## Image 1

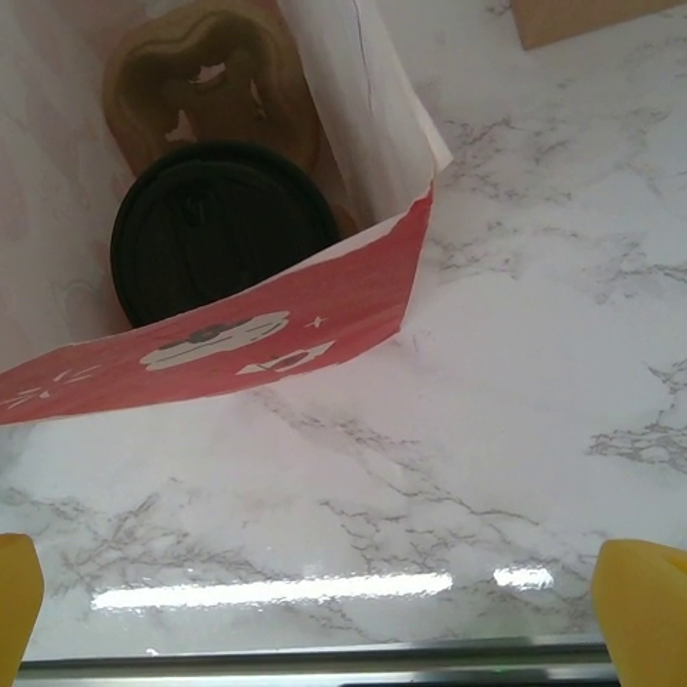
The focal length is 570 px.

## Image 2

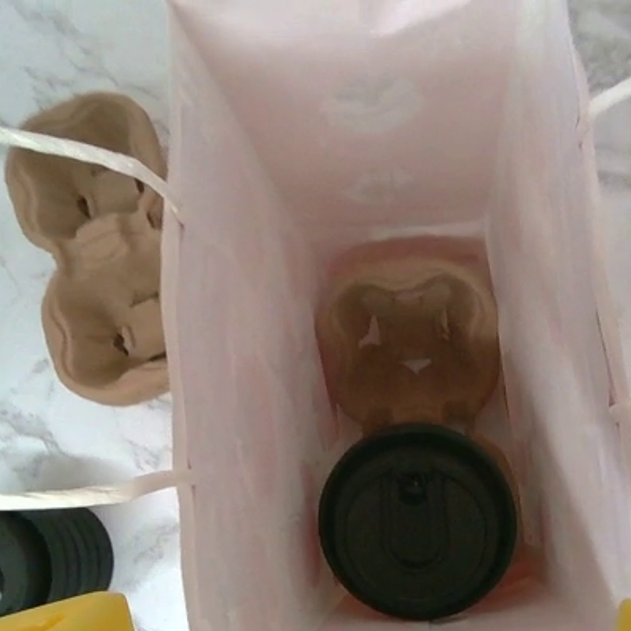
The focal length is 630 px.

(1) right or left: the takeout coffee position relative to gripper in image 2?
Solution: right
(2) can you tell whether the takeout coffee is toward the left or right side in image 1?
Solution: left
